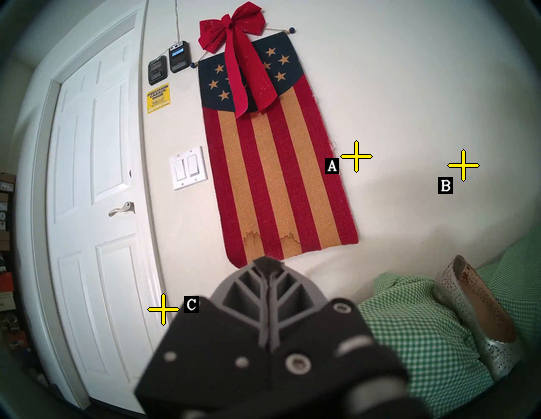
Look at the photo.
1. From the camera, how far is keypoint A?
53.6 centimeters
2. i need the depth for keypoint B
47.5 centimeters
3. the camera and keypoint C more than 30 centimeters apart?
Yes
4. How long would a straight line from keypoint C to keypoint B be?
94.9 centimeters
